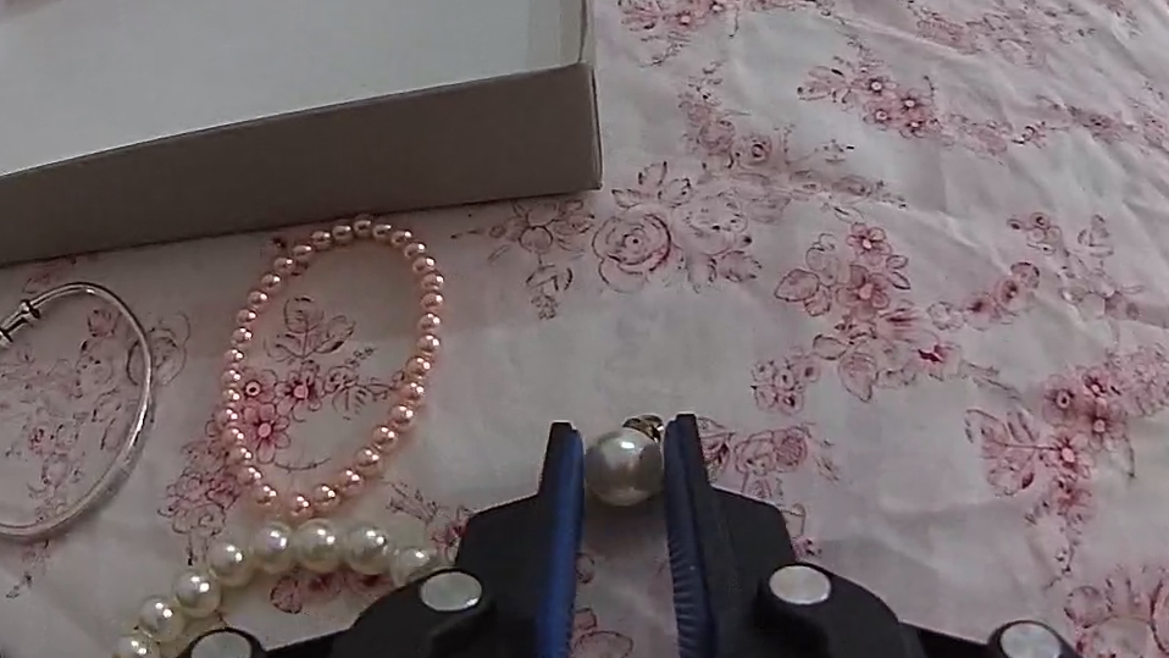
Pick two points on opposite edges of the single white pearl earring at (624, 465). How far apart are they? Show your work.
Real size ≈ 1.4 cm
Opposite edges: (624, 423), (624, 506)
Size in pixels = 506 − 423 = 83 px
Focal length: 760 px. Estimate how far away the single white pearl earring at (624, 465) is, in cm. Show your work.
Depth = focal length × real size / size in pixels = 760 × 1.4 / 83 = 12.8 cm
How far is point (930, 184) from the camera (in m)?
0.17
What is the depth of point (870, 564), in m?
0.12
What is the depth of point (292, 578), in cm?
11.9
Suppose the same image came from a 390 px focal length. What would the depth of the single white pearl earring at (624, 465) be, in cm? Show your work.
Depth = focal length × real size / size in pixels = 390 × 1.4 / 83 = 6.6 cm
